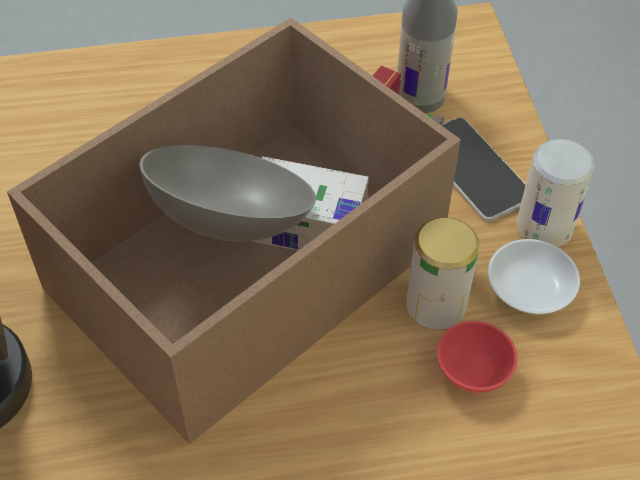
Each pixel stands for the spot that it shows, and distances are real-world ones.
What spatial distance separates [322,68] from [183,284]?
290 mm

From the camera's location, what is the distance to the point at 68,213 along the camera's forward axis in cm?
108.1

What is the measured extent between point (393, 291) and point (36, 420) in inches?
15.98

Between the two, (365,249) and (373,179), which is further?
(373,179)

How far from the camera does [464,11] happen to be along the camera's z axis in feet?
4.70

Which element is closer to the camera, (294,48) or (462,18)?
(294,48)

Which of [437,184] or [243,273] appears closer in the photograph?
[437,184]

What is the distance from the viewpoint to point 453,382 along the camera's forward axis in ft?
3.43

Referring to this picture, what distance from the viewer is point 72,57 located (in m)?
1.37

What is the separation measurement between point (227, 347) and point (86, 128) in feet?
1.51

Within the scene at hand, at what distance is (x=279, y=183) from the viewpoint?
1.14 m

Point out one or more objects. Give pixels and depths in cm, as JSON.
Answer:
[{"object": "can", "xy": [555, 191], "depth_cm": 109.8}]

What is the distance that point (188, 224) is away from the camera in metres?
1.01

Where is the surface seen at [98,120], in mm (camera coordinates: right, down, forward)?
(-282, -152, 1302)

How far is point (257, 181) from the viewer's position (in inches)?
45.04

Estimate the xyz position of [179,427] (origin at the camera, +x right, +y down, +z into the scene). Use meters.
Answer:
(-0.140, 0.187, 1.021)

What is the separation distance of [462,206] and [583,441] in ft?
1.05

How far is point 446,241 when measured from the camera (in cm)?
103.4
